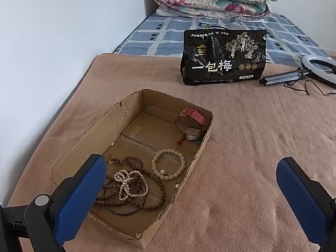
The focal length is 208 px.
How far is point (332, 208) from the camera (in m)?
0.06
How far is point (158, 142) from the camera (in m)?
0.38
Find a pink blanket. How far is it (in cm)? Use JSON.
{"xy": [256, 156], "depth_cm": 36.8}
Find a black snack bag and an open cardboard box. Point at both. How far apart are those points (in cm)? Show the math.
Black snack bag: pixel (224, 57), depth ≈ 53.5 cm
Open cardboard box: pixel (125, 111), depth ≈ 39.5 cm
Gap in the image plane ≈ 25.8 cm
Depth gap = 53.5 - 39.5 = 14.0 cm
Straight-line distance = sqrt(gap in the image plane^2 + depth gap^2) = sqrt(25.8^2 + 14.0^2) = 29.4 cm
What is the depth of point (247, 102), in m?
0.50
